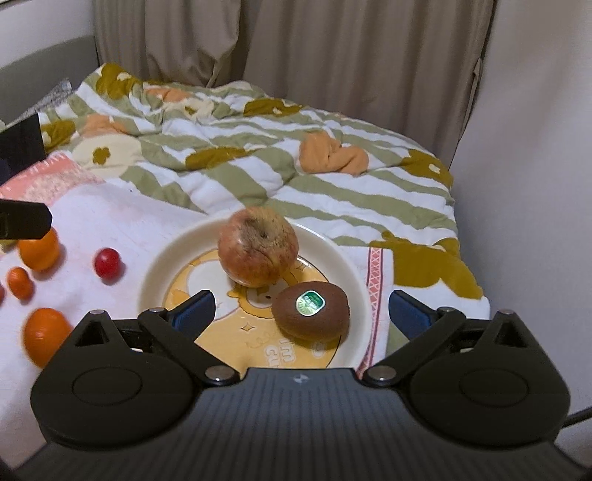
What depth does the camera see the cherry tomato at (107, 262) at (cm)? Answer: 22.6 cm
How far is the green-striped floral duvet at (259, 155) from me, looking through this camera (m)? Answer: 0.707 m
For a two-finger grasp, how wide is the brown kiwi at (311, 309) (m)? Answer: 0.062 m
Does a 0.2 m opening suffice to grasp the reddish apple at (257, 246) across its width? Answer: yep
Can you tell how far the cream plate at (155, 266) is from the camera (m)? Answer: 0.224 m
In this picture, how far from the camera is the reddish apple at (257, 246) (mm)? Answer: 218 mm
